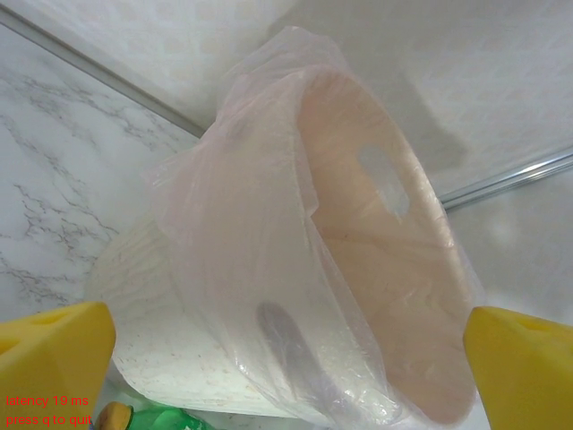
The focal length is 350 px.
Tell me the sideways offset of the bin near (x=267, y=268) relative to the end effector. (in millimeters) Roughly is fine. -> 11 mm to the left, more or less.
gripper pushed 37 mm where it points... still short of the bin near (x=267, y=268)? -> Yes.
